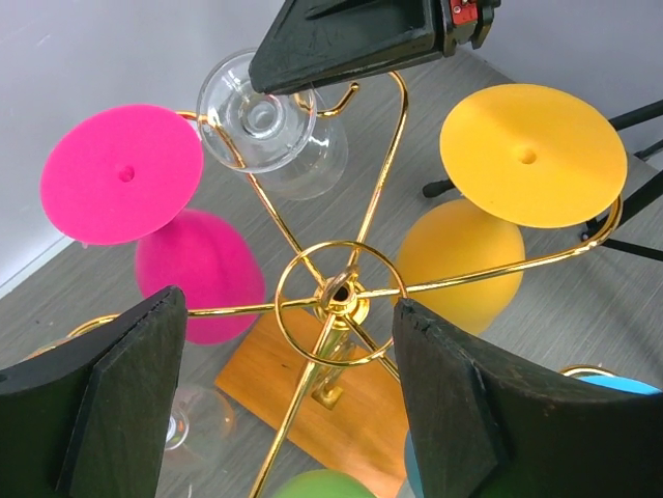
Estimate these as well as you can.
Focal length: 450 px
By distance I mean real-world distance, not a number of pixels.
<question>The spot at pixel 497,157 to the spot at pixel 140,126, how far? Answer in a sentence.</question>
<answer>That's roughly 6.4 in.</answer>
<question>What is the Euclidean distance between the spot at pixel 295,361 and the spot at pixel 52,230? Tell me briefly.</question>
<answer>Around 13.8 in, point to point.</answer>
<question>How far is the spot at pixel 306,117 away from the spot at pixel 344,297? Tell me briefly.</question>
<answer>~3.3 in</answer>
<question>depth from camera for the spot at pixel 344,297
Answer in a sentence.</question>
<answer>It's about 7.8 in away.</answer>
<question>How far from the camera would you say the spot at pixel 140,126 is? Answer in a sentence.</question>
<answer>The depth is 8.0 in.</answer>
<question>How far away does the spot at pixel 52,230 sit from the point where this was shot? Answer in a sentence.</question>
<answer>The spot at pixel 52,230 sits about 21.2 in away.</answer>
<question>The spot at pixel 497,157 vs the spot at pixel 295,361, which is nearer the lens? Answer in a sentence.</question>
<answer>It looks like the spot at pixel 497,157 is nearer.</answer>
